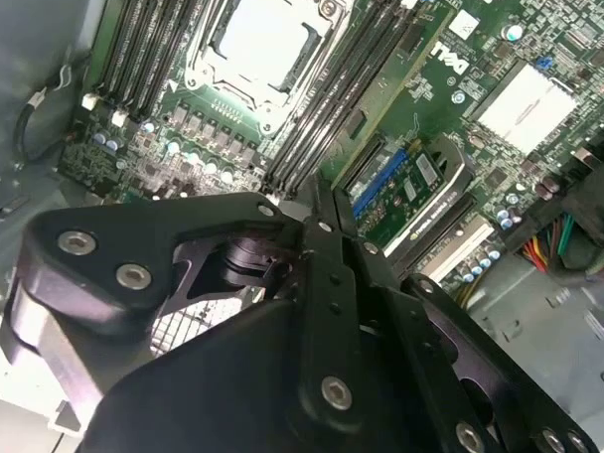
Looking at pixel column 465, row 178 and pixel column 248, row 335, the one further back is pixel column 465, row 178.
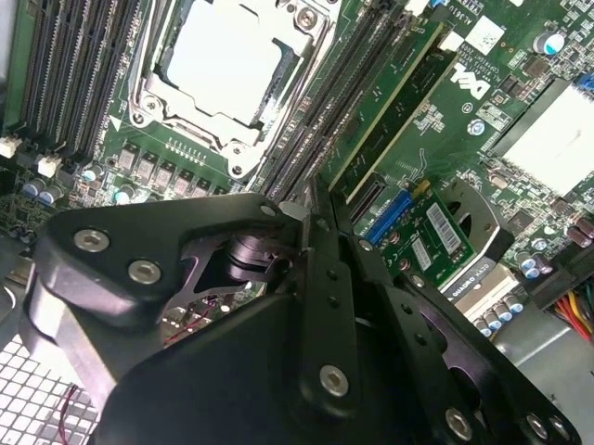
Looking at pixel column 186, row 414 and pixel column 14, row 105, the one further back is pixel column 14, row 105.
